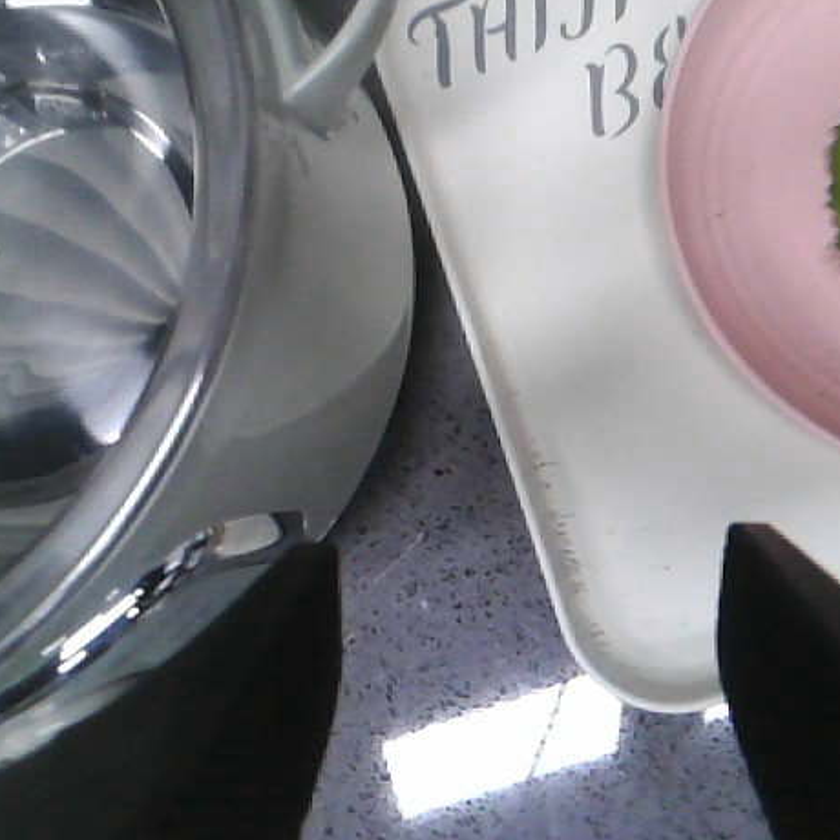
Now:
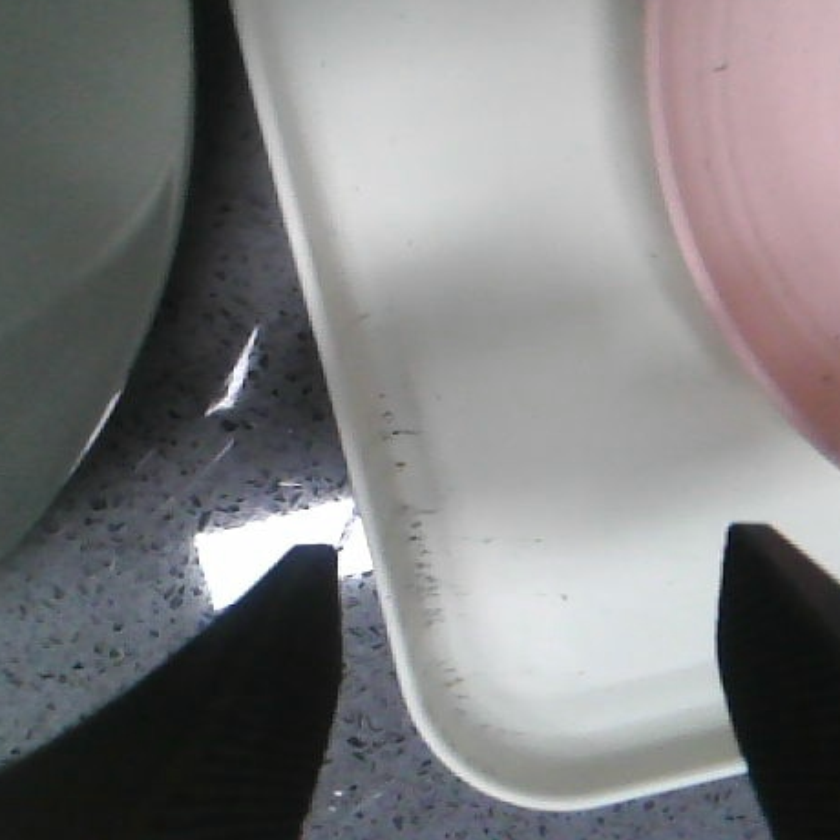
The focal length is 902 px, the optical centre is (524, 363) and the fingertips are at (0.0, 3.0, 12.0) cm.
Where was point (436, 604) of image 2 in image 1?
[579, 578]
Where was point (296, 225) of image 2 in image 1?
[472, 339]
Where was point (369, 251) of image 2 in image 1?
[516, 350]
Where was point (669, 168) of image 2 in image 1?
[689, 275]
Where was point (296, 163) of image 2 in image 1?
[470, 303]
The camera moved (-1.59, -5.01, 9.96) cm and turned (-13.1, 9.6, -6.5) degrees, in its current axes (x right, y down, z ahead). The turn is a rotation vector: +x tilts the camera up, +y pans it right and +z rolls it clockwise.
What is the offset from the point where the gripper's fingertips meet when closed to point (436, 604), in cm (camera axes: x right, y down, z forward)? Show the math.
In image 1: (579, 578)
Lens distortion: small
Without the rotation = (579, 578) rotated by (13.1, -9.6, 6.5) degrees = (415, 365)
Parallax in y = 365 - 604 = -239 px
Pixels from centre = 365 - 363 = 2 px
Depth = (focal length * move down - pixels from centre * move ahead) / parallax = (902 * (-5.01) - 2 * 9.96) / (-239) = (-4519.02 - 19.92) / (-239) = -4538.94 / (-239) = 19.0 cm
Right of the camera = (x - centre x) * depth / focal length = (436 - 524) * 19.0 / 902 = -1.9 cm
Down from the camera = (y - centre y) * depth / focal length = (604 - 363) * 19.0 / 902 = 5.1 cm
From the fingertips = (right, down, depth) - fingertips = (-1.9, 5.1, 19.0) - (0.0, 3.0, 12.0) = (-1.9, 2.1, 7.0) cm
If I closed now, would that point be between the fingertips? no
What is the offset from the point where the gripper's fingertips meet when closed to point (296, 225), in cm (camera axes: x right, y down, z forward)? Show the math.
In image 1: (472, 339)
Lens distortion: small
Without the rotation = (472, 339) rotated by (13.1, -9.6, 6.5) degrees = (328, 109)
Parallax in y = 109 - 225 = -116 px
Pixels from centre = 109 - 363 = -254 px
Depth = (focal length * move down - pixels from centre * move ahead) / parallax = (902 * (-5.01) - (-254) * 9.96) / (-116) = (-4519.02 - (-2529.84)) / (-116) = -1989.18 / (-116) = 17.1 cm
Right of the camera = (x - centre x) * depth / focal length = (296 - 524) * 17.1 / 902 = -4.3 cm
Down from the camera = (y - centre y) * depth / focal length = (225 - 363) * 17.1 / 902 = -2.6 cm
From the fingertips = (right, down, depth) - fingertips = (-4.3, -2.6, 17.1) - (0.0, 3.0, 12.0) = (-4.3, -5.6, 5.1) cm
If I closed now, would that point be between the fingertips? no
